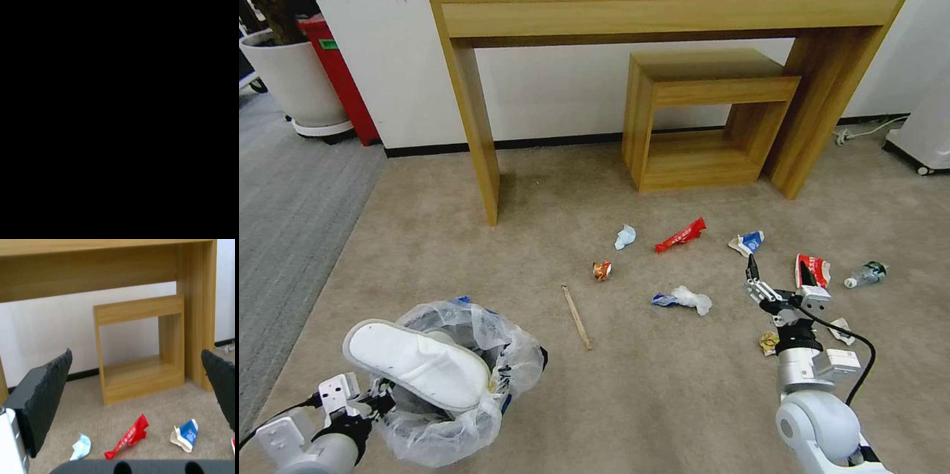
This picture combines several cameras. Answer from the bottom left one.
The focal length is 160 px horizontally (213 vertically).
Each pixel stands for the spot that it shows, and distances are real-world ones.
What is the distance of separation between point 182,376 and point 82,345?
0.88 meters

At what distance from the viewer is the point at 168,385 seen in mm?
1098

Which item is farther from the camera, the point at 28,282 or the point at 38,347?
the point at 38,347

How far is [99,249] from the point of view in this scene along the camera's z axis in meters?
0.76

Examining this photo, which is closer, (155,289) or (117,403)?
(117,403)

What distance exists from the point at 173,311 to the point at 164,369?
12.98 inches

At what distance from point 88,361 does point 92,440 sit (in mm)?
751

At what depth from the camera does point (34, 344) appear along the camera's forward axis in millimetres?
1372

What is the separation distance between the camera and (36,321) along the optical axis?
4.424 ft

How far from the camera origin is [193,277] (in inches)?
39.11

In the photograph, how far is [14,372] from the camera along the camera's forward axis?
4.518 ft

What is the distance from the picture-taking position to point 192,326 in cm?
106.0

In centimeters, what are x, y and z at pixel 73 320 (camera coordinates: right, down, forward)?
(-38.1, -23.7, 140.1)

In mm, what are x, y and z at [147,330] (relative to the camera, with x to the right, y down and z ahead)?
(297, -190, 1526)

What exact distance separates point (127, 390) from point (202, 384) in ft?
1.67

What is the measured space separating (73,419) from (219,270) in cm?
171.7

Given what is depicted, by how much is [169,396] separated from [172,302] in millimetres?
461

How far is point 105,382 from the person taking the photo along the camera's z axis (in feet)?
3.62

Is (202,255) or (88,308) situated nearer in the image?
(202,255)

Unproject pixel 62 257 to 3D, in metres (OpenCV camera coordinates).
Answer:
(-0.357, -0.486, 1.041)

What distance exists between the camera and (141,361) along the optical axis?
134.7 centimetres
